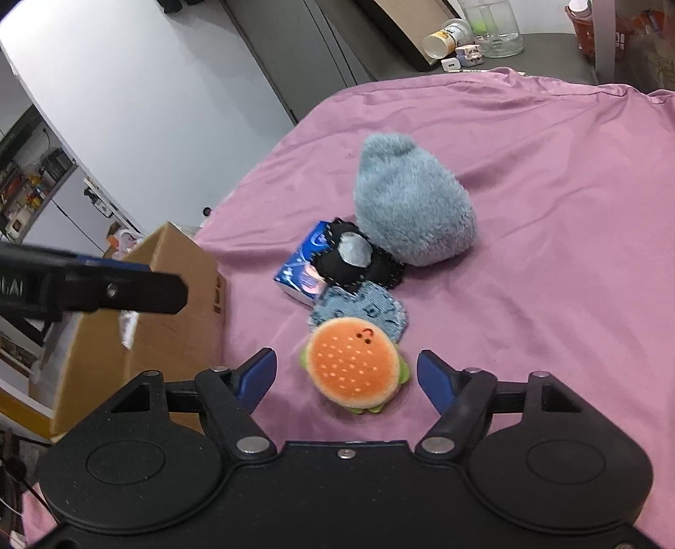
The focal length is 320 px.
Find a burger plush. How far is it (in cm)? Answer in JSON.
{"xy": [350, 359], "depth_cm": 14.2}
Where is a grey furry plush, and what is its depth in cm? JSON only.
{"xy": [413, 208], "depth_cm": 18.9}
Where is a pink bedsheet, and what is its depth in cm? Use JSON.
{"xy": [565, 284], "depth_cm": 16.4}
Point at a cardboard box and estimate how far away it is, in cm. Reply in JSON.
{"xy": [179, 346], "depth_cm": 21.4}
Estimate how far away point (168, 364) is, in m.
0.19
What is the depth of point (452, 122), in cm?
31.8
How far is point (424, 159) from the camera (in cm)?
19.5
